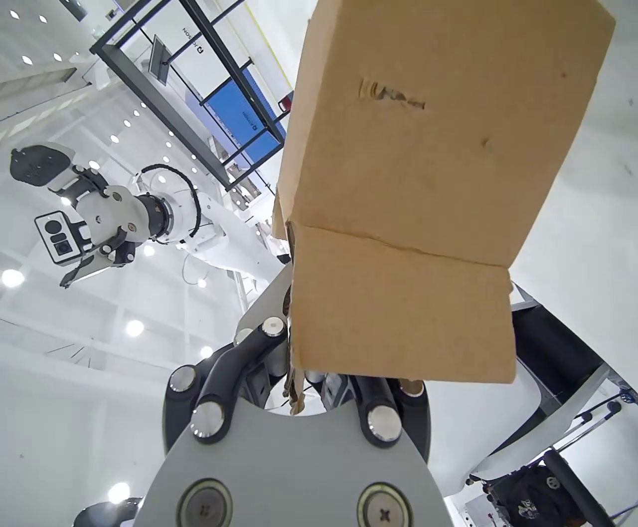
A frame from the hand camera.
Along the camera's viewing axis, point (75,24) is 2.9 meters out.
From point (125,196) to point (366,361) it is 0.3 meters.
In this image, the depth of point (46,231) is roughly 0.3 meters.
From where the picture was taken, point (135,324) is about 3.5 meters away.
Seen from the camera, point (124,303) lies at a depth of 3.5 meters.
